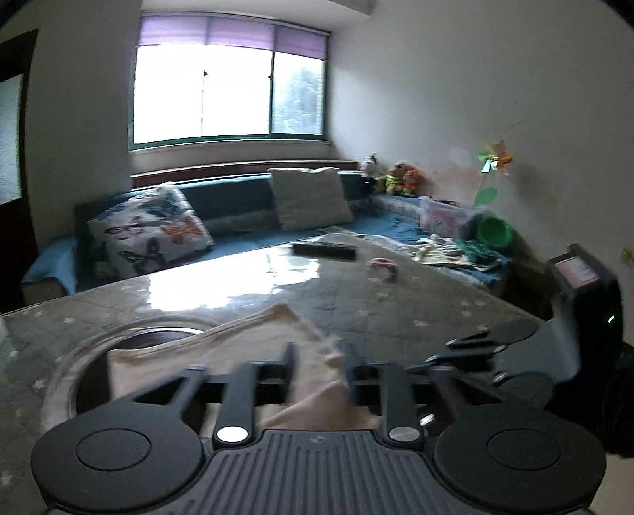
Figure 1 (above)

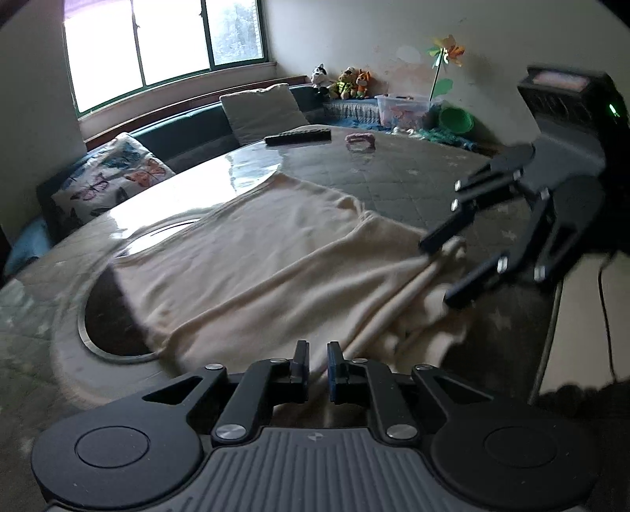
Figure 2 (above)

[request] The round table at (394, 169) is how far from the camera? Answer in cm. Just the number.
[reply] 46
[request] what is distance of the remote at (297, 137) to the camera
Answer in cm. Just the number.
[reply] 65
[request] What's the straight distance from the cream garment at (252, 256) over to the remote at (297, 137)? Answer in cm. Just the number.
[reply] 48
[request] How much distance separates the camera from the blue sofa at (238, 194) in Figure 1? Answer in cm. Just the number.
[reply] 193
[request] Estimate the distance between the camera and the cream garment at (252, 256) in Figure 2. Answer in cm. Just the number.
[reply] 30
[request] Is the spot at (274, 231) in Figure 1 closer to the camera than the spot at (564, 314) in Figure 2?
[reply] No
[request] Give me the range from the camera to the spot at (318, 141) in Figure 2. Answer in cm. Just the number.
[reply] 64
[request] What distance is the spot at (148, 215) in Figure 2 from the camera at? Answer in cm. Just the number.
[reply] 43
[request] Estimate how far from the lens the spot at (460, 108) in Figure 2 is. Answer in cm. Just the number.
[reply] 161
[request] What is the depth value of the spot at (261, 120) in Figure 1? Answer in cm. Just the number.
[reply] 263
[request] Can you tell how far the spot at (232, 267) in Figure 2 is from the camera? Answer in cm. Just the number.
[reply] 29
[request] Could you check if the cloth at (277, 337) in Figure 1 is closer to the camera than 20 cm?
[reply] No
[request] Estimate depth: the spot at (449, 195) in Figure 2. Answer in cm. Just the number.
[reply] 37
